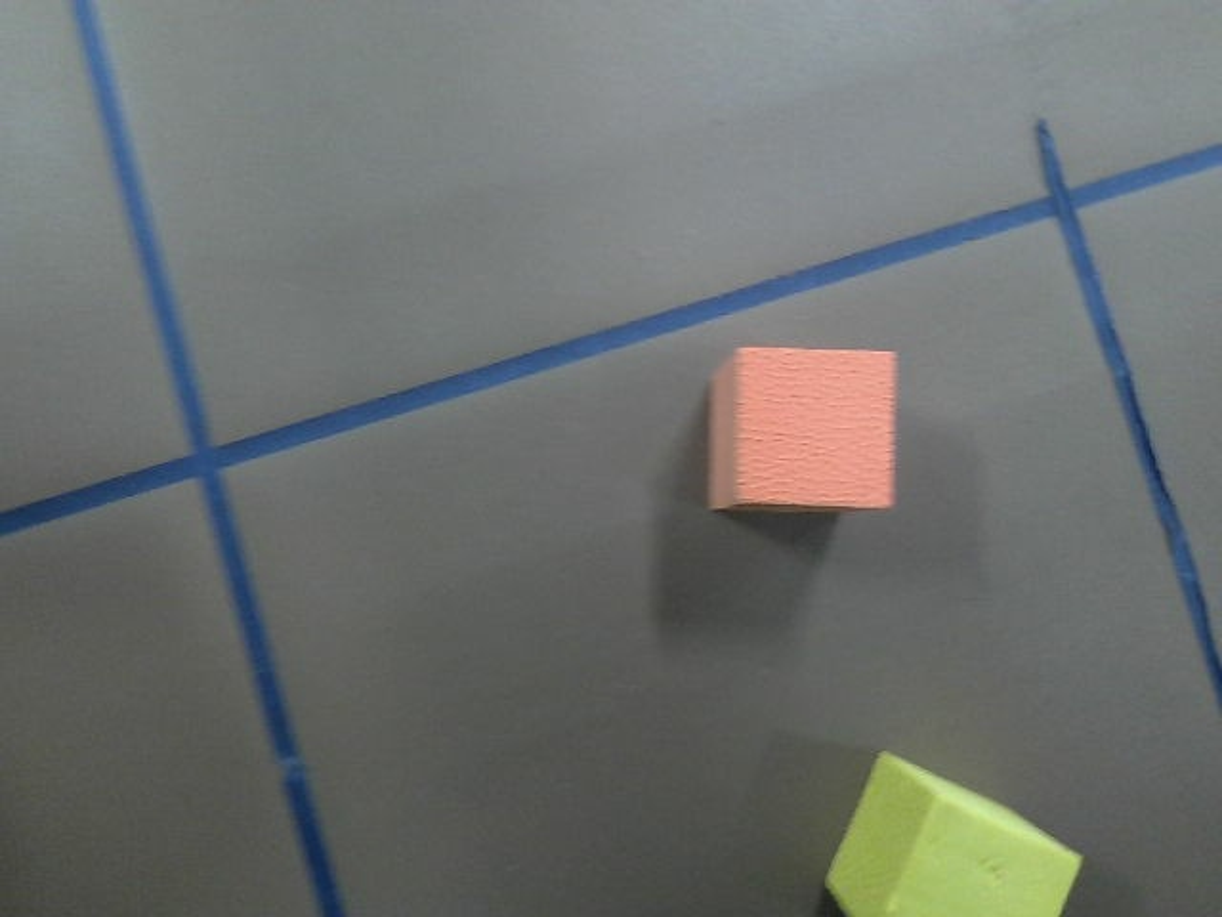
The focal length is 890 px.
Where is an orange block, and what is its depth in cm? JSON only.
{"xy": [802, 428], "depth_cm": 33.2}
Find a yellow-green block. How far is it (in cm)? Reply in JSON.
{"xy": [955, 843], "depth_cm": 32.2}
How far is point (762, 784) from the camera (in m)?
0.39
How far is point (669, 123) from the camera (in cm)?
40.3
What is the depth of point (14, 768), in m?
0.37
